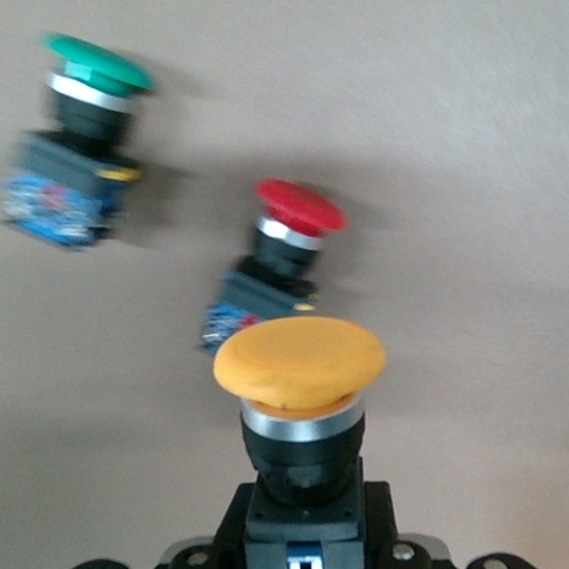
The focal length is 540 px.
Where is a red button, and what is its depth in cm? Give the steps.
Pixel: (309, 214)
Edges: (255, 187), (340, 230)
Apparent span = √((340 − 255)² + (230 − 187)²) = 95 px
Physical span ≈ 3.8 cm
Depth = focal length × physical span ÷ apparent span = 540 × 3.8 ÷ 95 = 21.6 cm
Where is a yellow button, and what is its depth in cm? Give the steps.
Pixel: (299, 363)
Edges: (214, 373), (385, 354)
Apparent span = √((385 − 214)² + (373 − 354)²) = 172 px
Physical span ≈ 3.9 cm
Depth = focal length × physical span ÷ apparent span = 540 × 3.9 ÷ 172 = 12.2 cm
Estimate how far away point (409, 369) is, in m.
0.261
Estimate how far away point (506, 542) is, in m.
0.290
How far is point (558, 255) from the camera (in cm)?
24.1
